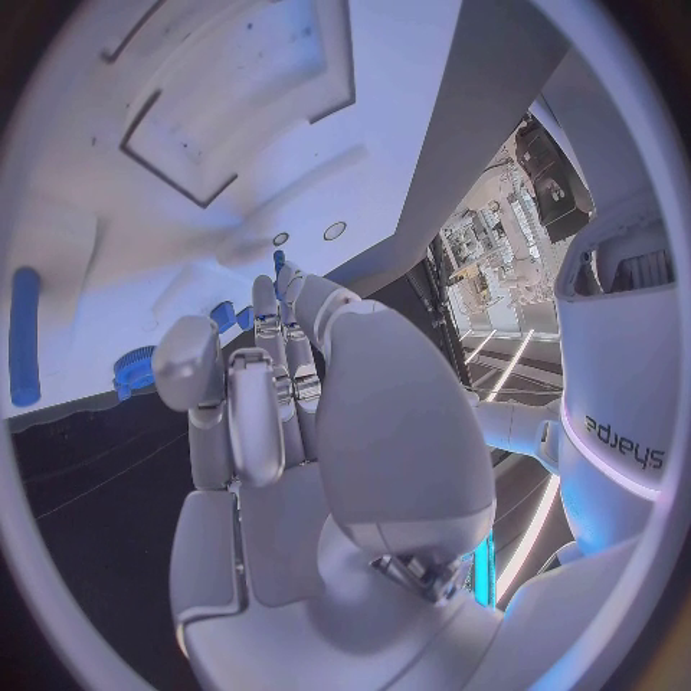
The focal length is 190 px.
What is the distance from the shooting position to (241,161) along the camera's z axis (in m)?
0.052

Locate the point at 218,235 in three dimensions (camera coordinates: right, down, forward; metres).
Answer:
(-0.072, -0.053, 0.097)

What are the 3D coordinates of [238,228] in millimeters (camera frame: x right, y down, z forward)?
(-61, -57, 102)

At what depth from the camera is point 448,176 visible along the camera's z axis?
0.167 meters

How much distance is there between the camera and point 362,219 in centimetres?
17.5

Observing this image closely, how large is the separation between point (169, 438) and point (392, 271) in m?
0.911

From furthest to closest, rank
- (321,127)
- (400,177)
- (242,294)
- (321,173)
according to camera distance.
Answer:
(242,294) > (400,177) > (321,173) > (321,127)

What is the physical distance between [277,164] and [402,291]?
0.669 meters

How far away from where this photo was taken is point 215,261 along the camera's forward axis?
0.114 m

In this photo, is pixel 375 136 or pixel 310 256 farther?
pixel 310 256

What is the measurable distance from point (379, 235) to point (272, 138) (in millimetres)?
195

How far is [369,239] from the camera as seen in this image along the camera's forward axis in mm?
232

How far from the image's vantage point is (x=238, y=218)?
0.312 ft

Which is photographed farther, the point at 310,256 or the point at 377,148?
the point at 310,256

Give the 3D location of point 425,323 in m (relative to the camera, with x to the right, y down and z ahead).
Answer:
(0.326, -0.066, 0.691)

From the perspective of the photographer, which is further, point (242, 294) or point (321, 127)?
point (242, 294)

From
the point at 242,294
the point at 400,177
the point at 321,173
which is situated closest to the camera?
the point at 321,173

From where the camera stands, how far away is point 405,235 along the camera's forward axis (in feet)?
0.956

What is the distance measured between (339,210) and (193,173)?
0.384 ft

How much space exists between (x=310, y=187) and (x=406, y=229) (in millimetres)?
211

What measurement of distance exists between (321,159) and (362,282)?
1.215ft

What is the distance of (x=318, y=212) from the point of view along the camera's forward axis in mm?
130

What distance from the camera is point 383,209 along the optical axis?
0.585ft
